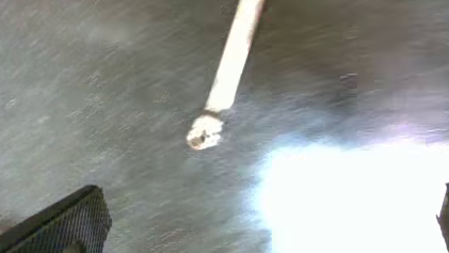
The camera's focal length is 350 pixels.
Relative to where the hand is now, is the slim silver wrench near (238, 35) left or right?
Left
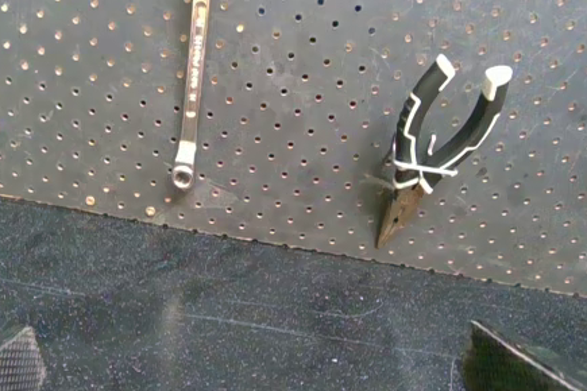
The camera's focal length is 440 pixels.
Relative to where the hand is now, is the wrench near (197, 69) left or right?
Left
